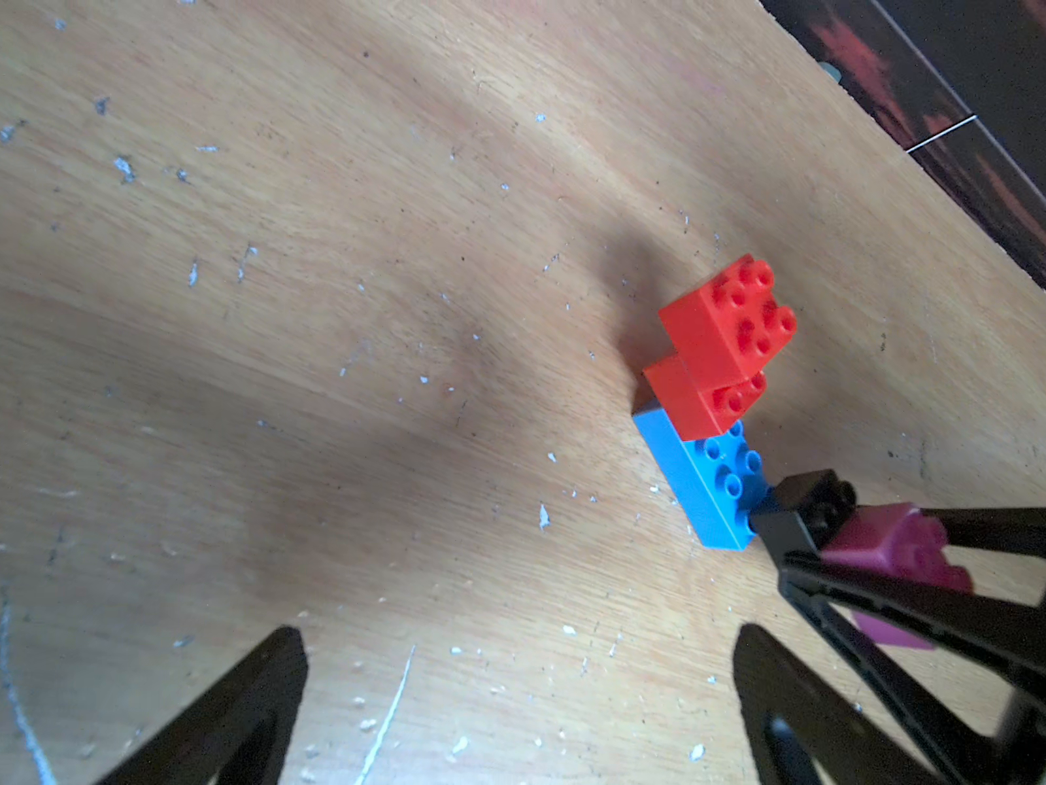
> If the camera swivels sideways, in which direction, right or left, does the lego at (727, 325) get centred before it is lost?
right
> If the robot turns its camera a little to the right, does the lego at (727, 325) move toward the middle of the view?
yes
